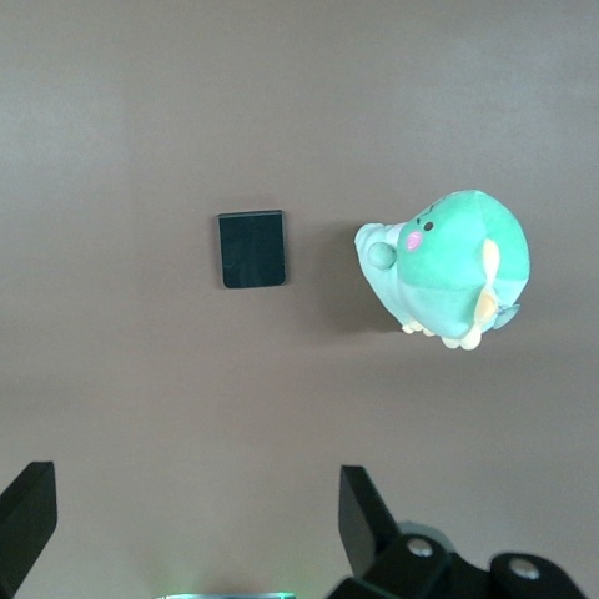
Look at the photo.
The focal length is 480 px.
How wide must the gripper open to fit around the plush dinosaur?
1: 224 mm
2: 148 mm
2: 148 mm
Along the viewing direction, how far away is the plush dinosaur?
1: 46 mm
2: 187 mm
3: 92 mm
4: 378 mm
4: 378 mm
